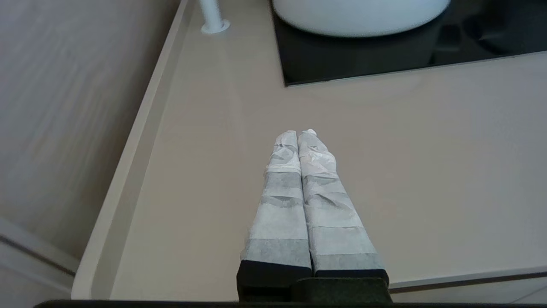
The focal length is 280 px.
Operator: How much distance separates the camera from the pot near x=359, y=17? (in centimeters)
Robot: 41.8 centimeters
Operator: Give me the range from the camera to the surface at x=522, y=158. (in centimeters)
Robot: 28.1 centimeters
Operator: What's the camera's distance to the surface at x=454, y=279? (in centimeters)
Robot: 21.9 centimeters
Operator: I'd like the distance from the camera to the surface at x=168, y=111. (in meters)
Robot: 0.386 meters
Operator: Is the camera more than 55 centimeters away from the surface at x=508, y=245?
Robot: no
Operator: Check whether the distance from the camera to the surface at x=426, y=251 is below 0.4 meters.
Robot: yes
